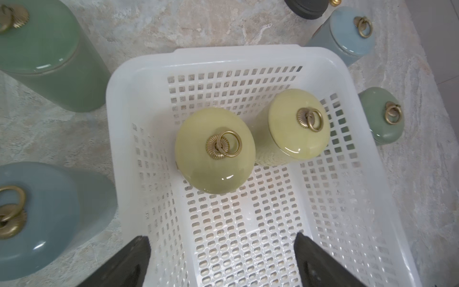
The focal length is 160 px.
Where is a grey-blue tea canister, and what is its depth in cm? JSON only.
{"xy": [345, 34], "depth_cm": 23.7}
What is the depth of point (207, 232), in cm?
22.2
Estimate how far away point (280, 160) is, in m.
0.201
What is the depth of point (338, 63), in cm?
19.4
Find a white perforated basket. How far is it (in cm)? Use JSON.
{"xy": [222, 239], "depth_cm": 22.8}
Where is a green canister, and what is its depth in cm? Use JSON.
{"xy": [381, 106], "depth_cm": 23.3}
